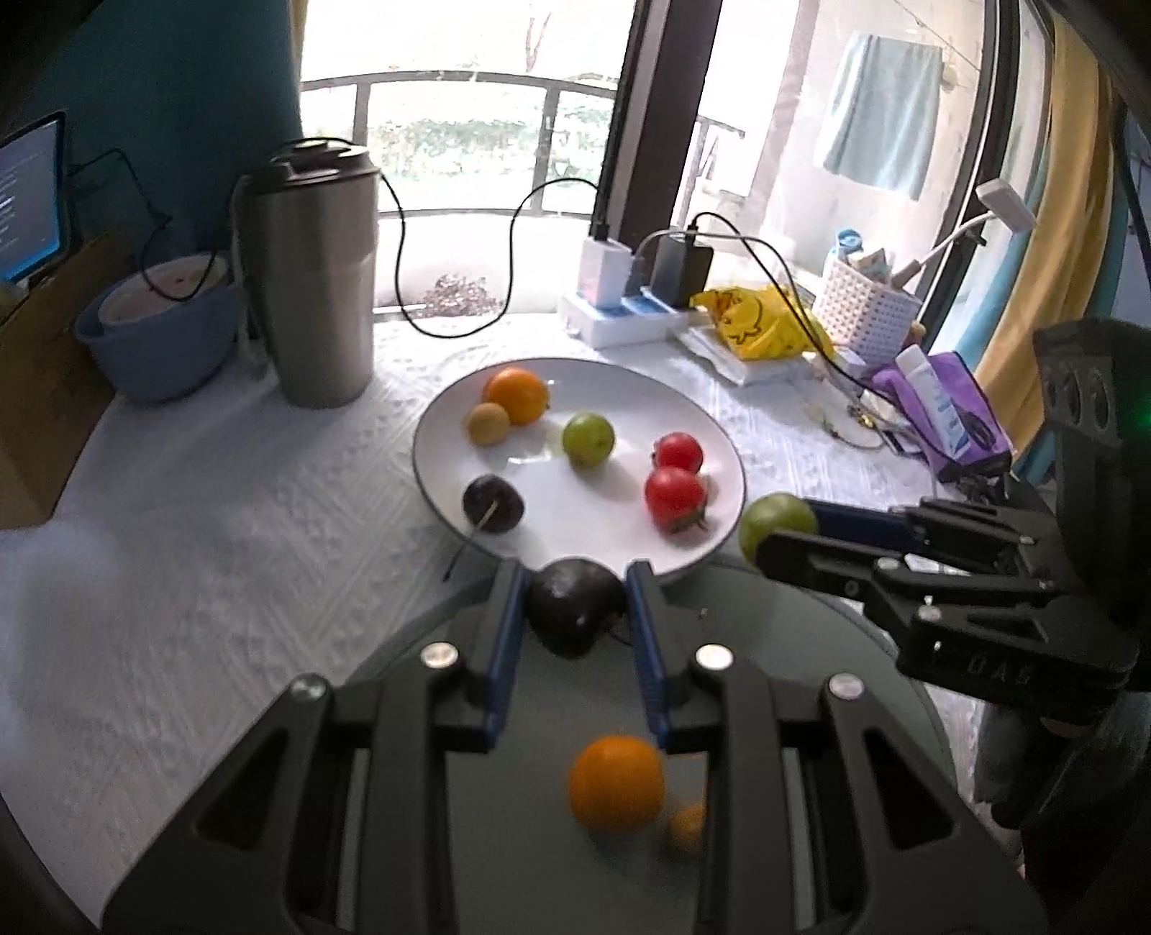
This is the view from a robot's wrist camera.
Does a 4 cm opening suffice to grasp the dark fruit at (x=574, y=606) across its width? yes
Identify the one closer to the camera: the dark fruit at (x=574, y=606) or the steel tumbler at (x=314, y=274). The dark fruit.
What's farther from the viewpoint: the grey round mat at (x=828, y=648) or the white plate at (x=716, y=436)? The white plate.
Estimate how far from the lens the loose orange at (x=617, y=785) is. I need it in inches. I'd say 4.3 in.
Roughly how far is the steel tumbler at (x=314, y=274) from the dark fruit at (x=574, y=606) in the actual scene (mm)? Around 221 mm.
